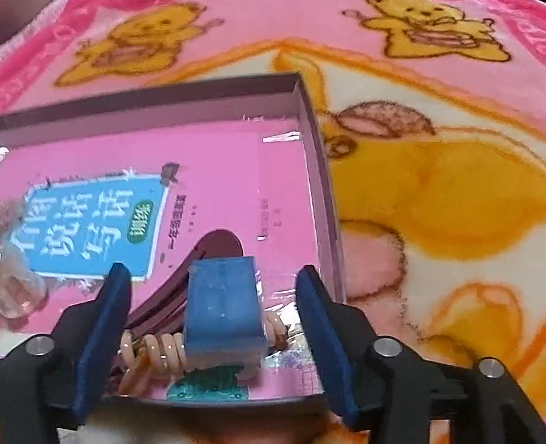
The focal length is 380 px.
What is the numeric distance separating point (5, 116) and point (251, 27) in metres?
0.300

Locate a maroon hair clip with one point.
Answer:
[180, 287]

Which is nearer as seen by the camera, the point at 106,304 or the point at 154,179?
the point at 106,304

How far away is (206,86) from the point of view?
10.74 inches

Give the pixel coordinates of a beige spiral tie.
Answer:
(156, 351)

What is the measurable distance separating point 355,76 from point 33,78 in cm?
40.3

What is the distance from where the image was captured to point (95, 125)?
0.288 metres

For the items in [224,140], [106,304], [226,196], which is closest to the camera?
[106,304]

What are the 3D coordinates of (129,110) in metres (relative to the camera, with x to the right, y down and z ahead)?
(-0.118, -0.091, 0.282)

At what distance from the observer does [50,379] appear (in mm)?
66

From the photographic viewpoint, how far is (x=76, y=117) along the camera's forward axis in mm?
283

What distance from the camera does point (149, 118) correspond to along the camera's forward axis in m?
0.287

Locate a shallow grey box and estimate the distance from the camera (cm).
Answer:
(329, 207), 18.6 cm

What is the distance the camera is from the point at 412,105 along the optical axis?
0.955 feet

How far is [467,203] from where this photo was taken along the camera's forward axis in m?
0.222

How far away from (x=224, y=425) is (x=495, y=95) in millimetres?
341

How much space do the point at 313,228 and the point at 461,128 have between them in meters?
0.159

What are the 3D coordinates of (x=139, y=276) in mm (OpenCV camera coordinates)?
(-75, 32, 202)

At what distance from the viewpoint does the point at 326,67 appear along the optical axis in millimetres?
336

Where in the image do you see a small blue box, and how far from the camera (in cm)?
[223, 311], 14.1 cm
